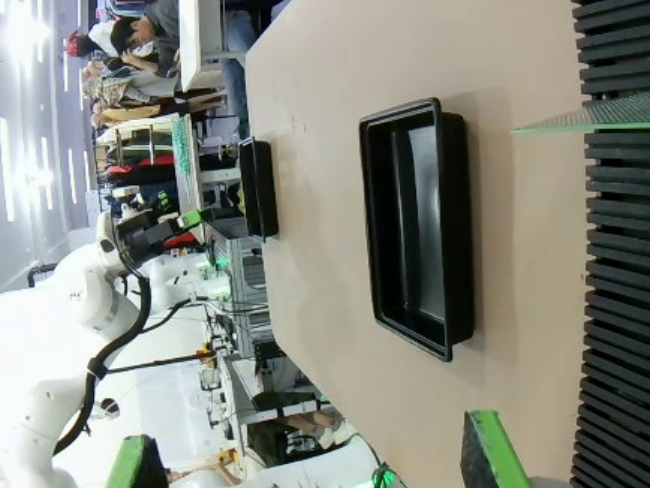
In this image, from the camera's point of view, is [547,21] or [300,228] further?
[300,228]

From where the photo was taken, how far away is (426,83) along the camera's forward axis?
41.7 cm

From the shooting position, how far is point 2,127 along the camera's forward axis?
4.380 meters

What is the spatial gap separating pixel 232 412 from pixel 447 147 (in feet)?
8.044

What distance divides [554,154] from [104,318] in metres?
0.883

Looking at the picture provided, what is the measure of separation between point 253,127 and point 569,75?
2.736ft

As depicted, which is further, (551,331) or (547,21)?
(551,331)

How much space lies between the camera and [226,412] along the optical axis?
2624 millimetres

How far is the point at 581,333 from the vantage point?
0.925 ft

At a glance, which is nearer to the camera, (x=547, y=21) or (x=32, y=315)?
(x=547, y=21)

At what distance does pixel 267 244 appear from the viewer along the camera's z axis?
1.052 metres

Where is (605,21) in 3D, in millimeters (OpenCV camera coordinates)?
(128, -106, 213)

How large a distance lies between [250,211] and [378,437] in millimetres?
508

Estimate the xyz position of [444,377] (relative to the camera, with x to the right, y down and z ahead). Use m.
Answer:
(0.102, 0.114, 0.446)

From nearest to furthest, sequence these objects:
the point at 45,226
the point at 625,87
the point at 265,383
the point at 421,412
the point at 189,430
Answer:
the point at 625,87 → the point at 421,412 → the point at 189,430 → the point at 265,383 → the point at 45,226

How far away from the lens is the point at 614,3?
8.06 inches

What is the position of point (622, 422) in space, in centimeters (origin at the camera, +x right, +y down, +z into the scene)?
(14.8, 8.6, 23.0)

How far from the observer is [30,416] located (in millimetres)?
836

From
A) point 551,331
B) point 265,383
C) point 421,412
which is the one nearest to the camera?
point 551,331

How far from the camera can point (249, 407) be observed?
2760 mm

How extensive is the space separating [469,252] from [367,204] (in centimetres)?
13.2

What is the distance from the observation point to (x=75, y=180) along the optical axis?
7324mm

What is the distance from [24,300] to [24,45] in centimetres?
318.1
